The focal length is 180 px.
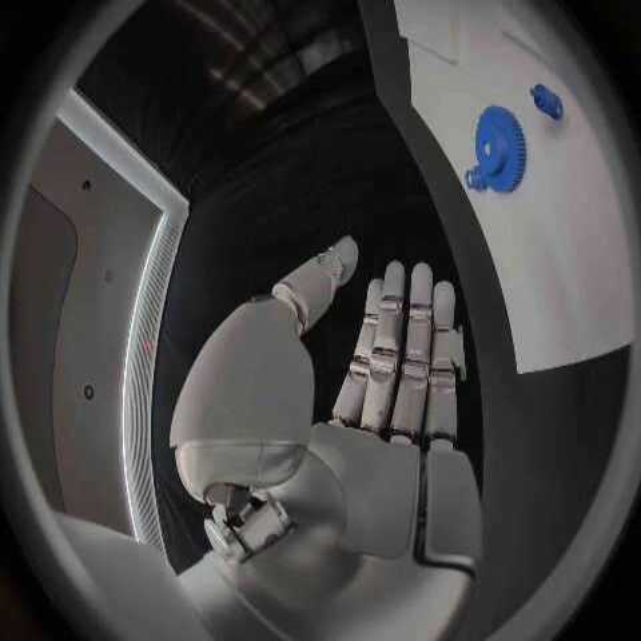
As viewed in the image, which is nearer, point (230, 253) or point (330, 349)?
point (330, 349)

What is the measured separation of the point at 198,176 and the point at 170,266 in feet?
2.172

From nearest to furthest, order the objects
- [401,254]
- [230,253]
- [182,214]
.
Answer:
[401,254] → [230,253] → [182,214]

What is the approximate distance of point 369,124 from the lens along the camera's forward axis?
74.8cm

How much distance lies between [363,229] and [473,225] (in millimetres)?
484

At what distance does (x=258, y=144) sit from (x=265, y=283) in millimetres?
1055

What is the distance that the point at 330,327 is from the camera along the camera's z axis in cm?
58.4

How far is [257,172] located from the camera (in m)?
0.954

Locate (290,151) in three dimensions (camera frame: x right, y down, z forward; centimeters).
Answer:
(-19.7, -81.1, 89.2)

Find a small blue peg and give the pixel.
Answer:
(545, 100)

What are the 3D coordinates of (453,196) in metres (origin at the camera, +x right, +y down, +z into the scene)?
(0.187, -0.142, 0.196)

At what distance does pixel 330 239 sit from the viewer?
652 millimetres

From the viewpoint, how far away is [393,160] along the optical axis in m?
0.642

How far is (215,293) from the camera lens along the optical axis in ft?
2.622

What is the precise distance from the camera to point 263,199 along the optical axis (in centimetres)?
85.0

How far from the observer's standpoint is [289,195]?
31.04 inches

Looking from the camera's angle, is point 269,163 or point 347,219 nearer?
point 347,219

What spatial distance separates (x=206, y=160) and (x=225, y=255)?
2.932ft
